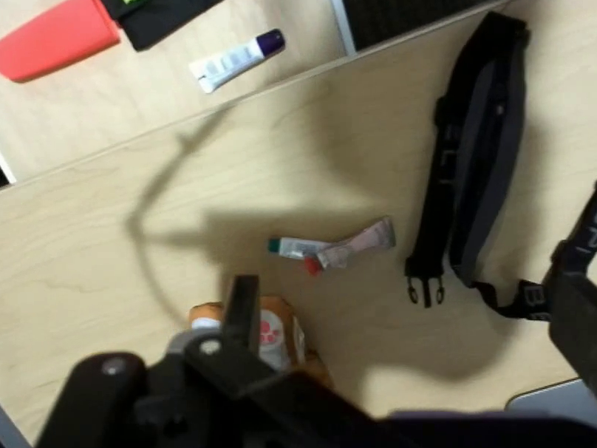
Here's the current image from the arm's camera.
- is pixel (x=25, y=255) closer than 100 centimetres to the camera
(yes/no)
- Yes.
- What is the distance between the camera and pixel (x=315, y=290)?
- 48.1 centimetres.
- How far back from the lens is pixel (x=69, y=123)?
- 50.1 centimetres.
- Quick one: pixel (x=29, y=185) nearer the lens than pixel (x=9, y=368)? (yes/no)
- Yes.
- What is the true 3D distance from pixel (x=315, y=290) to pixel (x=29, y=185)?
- 25.2 centimetres.
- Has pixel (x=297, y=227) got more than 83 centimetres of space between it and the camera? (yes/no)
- No.
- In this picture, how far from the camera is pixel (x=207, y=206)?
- 45.2 centimetres.
